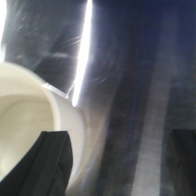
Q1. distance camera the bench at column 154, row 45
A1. 287mm

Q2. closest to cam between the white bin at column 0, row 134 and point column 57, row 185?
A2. point column 57, row 185

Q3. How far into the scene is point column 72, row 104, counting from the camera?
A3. 289mm

